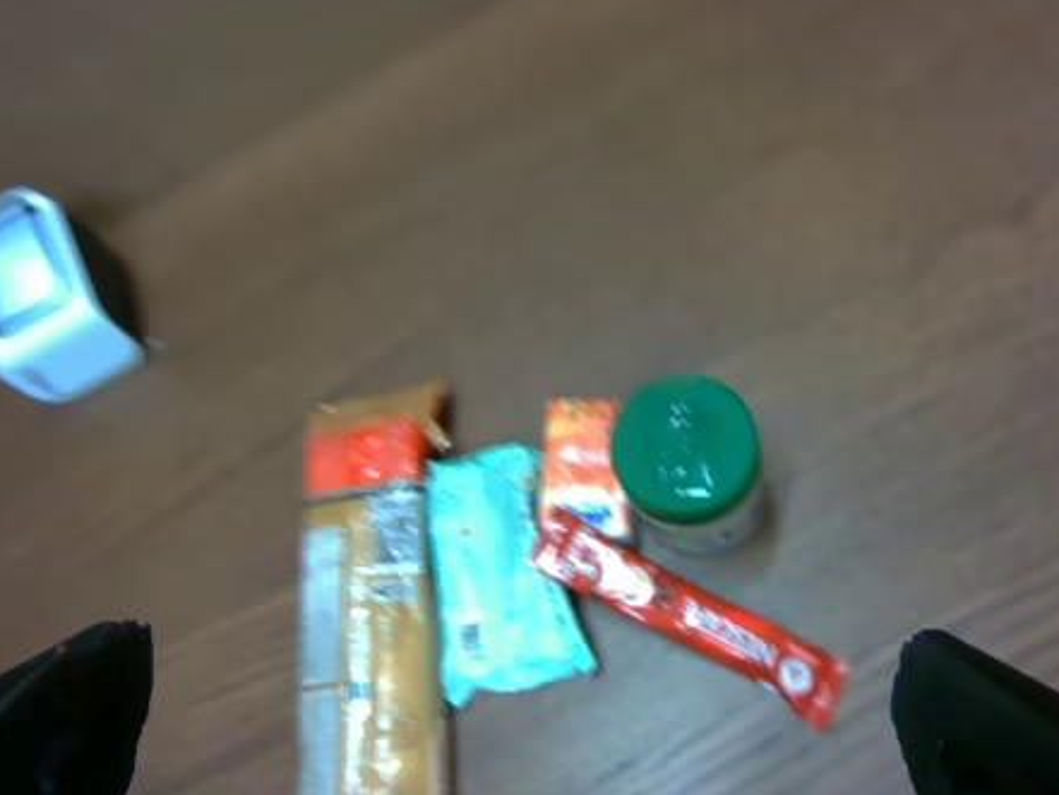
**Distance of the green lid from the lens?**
34.3 cm or so.

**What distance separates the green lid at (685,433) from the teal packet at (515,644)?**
Just about 14.3 cm.

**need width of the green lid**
I'd estimate 6.3 cm.

